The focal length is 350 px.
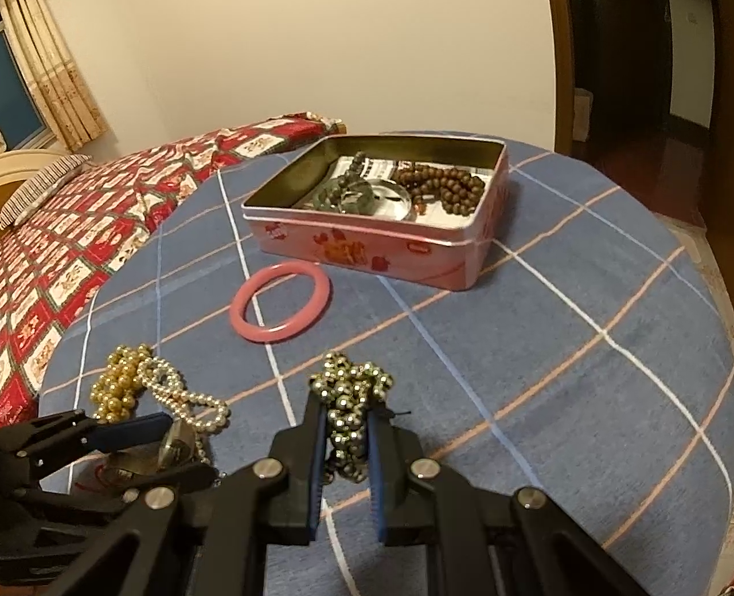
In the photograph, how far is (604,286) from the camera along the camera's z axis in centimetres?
19.5

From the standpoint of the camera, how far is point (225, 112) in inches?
65.83

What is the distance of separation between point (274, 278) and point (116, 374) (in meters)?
0.151

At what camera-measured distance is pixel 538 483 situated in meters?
0.129

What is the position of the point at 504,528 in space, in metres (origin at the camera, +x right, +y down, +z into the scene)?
(0.031, 0.049, 0.060)

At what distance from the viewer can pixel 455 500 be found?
6.7 cm

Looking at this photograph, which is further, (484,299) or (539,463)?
(484,299)

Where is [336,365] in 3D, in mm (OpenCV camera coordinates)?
(-11, 23, 120)

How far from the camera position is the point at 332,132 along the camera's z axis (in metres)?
0.644

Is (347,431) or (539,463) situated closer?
(347,431)

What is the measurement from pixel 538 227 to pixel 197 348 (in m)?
0.277

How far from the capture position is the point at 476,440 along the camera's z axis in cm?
15.4

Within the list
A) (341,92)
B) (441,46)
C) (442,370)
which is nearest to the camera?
(442,370)

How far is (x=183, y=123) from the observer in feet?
6.032

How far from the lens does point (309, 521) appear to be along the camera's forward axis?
2.49 inches

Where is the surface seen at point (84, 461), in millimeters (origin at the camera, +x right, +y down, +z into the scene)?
(-199, 115, 168)

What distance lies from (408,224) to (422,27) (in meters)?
1.284

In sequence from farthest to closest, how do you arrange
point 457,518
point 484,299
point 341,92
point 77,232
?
1. point 341,92
2. point 77,232
3. point 484,299
4. point 457,518

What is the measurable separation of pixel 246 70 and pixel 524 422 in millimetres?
1873

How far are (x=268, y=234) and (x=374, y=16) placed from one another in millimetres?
1302

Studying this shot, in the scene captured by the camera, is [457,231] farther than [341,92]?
No

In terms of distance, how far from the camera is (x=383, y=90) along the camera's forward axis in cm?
130.2

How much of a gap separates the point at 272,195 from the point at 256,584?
311mm
